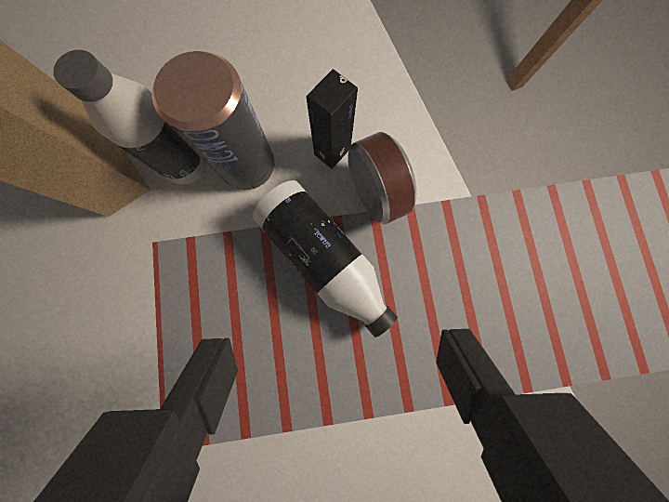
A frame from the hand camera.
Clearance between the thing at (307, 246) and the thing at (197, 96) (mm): 37
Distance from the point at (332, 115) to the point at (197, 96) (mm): 101
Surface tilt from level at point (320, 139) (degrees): 90
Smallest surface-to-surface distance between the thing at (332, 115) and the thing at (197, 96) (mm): 47
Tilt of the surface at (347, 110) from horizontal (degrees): 90
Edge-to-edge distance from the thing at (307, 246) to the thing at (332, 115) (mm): 46
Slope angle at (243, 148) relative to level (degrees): 90
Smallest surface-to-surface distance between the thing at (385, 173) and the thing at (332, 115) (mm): 13
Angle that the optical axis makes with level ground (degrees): 81
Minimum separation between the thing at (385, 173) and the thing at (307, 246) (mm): 35
